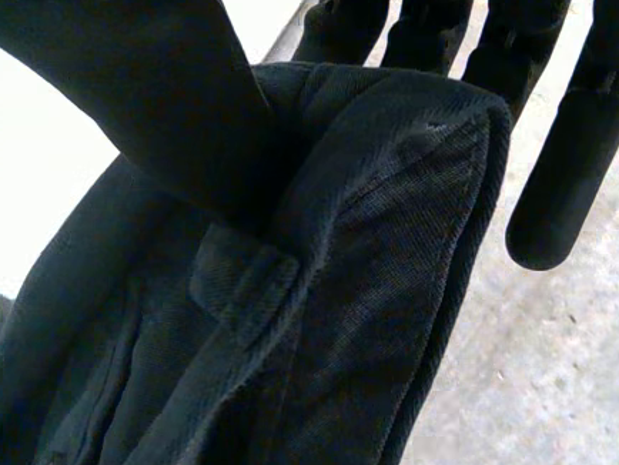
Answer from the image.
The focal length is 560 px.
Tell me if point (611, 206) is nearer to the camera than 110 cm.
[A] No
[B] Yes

[B] Yes

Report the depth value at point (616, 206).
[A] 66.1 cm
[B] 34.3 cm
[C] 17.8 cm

[A] 66.1 cm

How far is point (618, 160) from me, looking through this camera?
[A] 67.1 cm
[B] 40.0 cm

[A] 67.1 cm

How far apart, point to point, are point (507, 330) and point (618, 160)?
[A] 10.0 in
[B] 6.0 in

[A] 10.0 in

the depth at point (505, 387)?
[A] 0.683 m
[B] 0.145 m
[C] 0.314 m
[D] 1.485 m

[A] 0.683 m

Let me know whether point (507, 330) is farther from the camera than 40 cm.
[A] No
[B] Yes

[B] Yes

